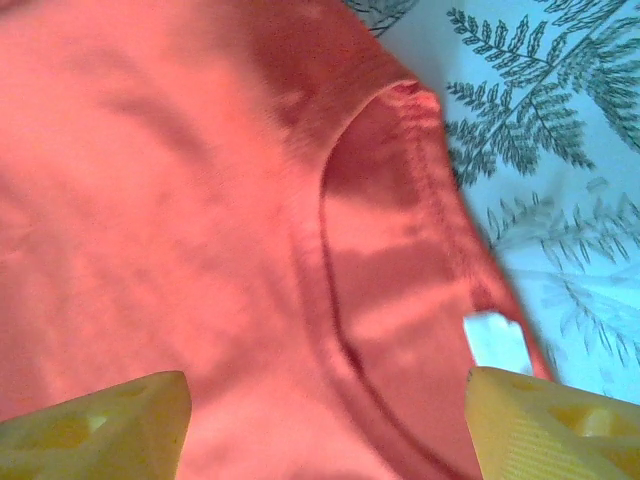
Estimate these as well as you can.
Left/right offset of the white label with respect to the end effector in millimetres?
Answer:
Best guess: 58mm to the right.
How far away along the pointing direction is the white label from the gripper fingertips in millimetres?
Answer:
Close to 34mm.
